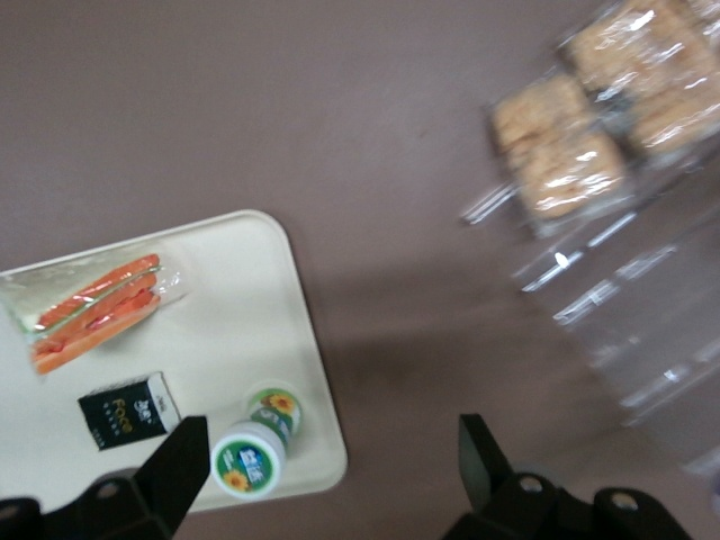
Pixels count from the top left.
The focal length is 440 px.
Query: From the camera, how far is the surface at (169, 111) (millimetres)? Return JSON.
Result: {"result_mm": 366}
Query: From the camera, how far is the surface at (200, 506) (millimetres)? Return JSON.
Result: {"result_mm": 425}
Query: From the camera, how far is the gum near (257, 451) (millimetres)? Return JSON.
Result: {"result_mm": 307}
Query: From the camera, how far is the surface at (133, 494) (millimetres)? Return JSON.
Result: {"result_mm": 96}
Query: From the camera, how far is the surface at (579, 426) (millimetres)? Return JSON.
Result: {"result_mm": 381}
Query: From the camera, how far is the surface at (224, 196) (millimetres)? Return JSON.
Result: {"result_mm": 374}
